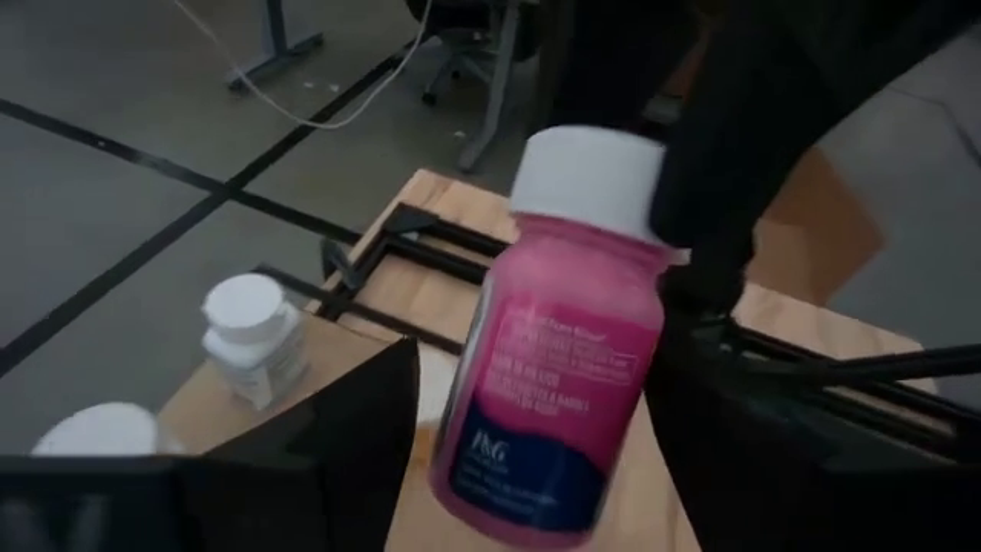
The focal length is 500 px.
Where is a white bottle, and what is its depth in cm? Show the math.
Position in the image: (253, 336)
Edge pixels: (220, 283), (288, 385)
Size in the image = √((288 − 220)² + (385 − 283)²) = 123 px
True size ≈ 7.1 cm
Distance = focal length × true size ÷ size in the image = 500 × 7.1 ÷ 123 = 28.9 cm
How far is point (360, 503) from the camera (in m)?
0.07
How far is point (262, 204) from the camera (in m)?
1.92
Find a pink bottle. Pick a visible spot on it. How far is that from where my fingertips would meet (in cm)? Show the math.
Where the fingertips would meet: pixel (539, 367), depth ≈ 11.0 cm
Pink bottle: pixel (570, 315), depth ≈ 8.8 cm
Ahead = object depth − fingertip depth = 8.8 − 11.0 = -2.2 cm
Right of the fingertips ≈ 0.4 cm
Down from the fingertips ≈ -1.3 cm
Straight-line distance = √(ahead² + right² + down²) = √((-2.2)² + 0.4² + (-1.3)²) = 2.6 cm
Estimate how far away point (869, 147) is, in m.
3.17
